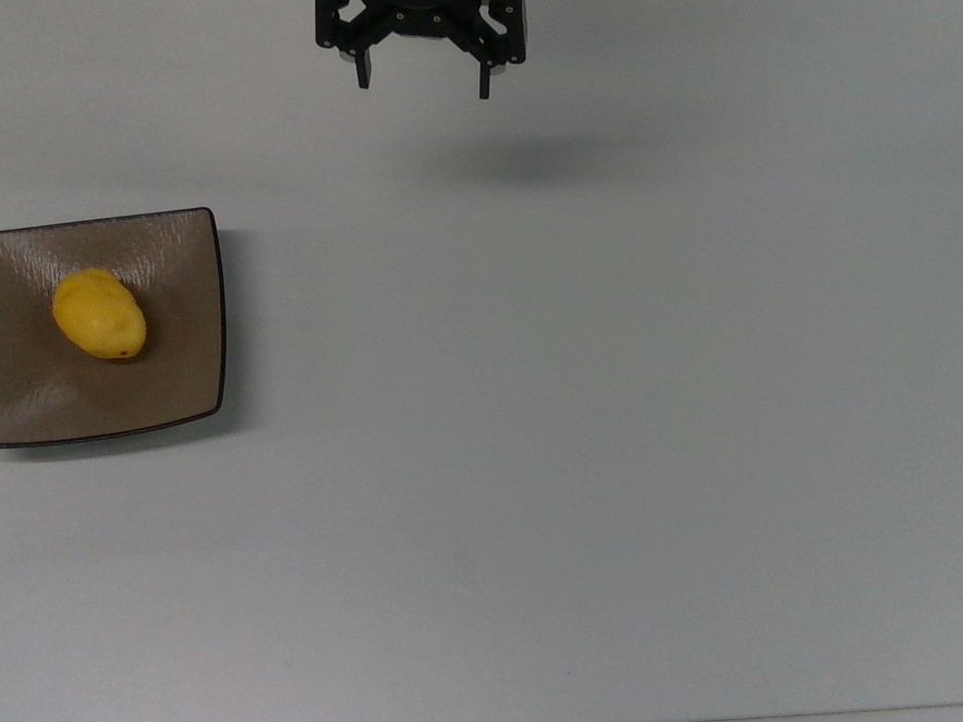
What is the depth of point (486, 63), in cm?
70.9
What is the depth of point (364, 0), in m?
0.66
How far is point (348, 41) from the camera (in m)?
0.70
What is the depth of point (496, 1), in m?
0.67
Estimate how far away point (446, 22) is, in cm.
66.4
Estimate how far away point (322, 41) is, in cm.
69.9
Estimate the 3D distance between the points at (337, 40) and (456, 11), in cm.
9.8
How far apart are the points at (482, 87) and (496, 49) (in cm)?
3.9
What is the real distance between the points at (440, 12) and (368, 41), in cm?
6.1
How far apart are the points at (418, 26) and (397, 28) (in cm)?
1.7
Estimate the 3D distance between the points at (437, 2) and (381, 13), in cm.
5.9
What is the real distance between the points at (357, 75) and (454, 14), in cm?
10.3
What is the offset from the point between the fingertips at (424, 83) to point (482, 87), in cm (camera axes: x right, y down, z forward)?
4.5, 0.8, -1.7
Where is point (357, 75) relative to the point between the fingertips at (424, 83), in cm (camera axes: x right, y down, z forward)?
-4.9, -0.1, -1.8
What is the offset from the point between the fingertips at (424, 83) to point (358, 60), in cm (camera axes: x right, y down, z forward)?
-4.6, -0.8, -3.3
